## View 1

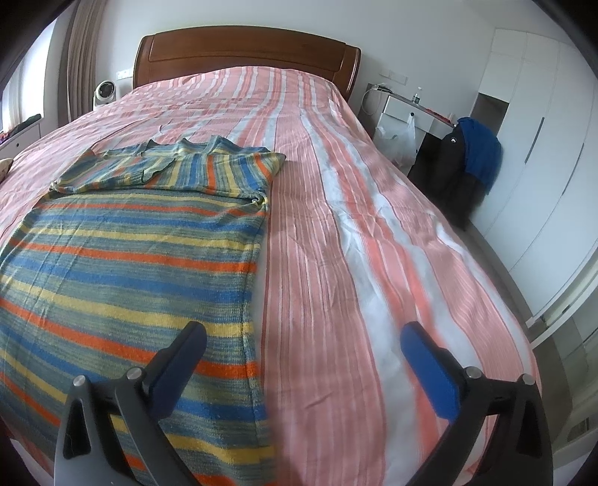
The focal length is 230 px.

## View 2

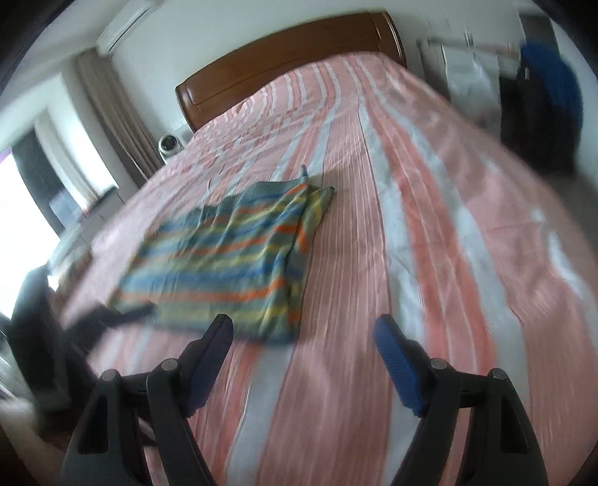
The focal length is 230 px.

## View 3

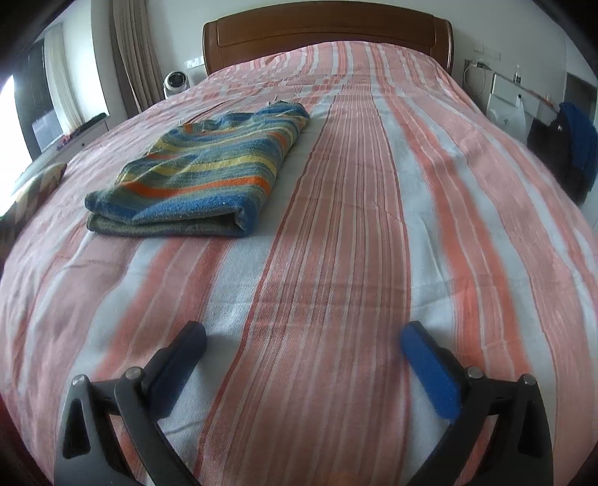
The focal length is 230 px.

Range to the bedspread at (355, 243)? That's 5.1 inches.
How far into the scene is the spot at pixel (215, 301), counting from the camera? Depth: 4.3 inches.
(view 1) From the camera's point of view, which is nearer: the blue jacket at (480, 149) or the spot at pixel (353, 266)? The nearer one is the spot at pixel (353, 266).
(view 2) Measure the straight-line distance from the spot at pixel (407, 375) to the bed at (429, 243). Approximately 6.7 inches.
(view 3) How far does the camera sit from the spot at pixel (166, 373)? Approximately 2.5 inches.
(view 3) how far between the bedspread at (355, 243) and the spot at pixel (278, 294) Roughly 2.1 inches in a straight line.
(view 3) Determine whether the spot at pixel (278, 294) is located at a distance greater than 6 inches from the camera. no
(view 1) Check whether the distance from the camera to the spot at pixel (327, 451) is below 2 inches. no
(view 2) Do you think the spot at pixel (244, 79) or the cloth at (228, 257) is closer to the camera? The cloth at (228, 257) is nearer.
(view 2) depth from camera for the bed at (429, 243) The bed at (429, 243) sits about 8.0 inches away.
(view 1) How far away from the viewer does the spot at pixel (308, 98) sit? Its depth is about 44.5 inches.
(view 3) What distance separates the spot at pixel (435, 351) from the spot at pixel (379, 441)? The distance is about 1.6 inches.
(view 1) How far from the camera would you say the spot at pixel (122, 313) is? It's roughly 4.9 inches from the lens.
